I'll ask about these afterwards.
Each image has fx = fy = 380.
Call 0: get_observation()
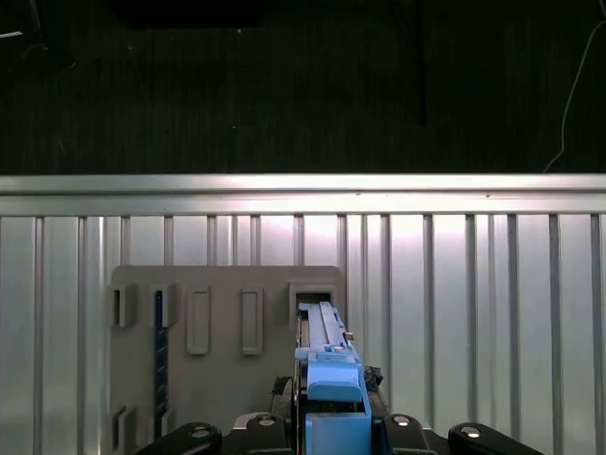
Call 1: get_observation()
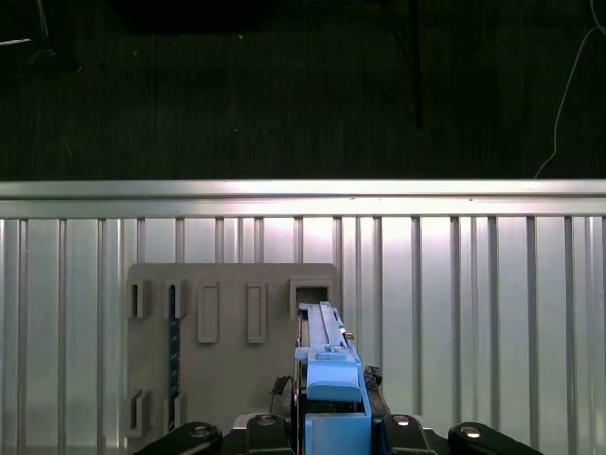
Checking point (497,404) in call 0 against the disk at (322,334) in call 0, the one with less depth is the disk at (322,334) in call 0.
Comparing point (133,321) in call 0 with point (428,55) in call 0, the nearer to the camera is point (133,321) in call 0.
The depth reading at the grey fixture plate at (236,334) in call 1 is 367mm.
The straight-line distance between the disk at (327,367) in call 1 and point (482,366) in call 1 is 317mm.
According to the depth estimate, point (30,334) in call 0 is 340mm from the camera.
